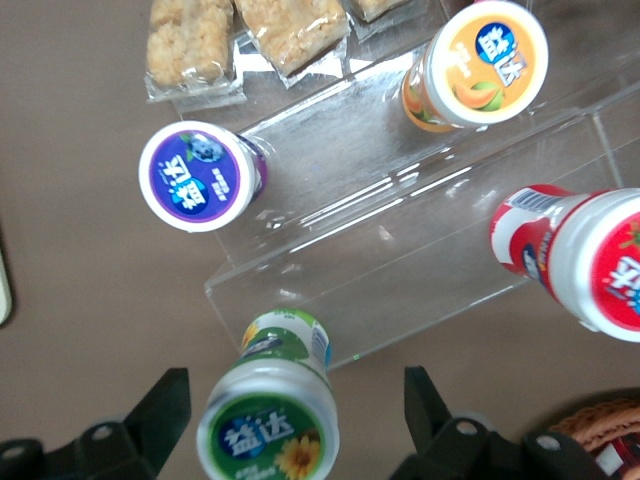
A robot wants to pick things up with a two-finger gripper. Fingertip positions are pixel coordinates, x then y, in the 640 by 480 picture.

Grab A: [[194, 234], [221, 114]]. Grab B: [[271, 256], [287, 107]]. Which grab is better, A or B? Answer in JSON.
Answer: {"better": "A", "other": "slips"}

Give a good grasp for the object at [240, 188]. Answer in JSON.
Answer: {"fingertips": [[205, 107], [220, 243]]}

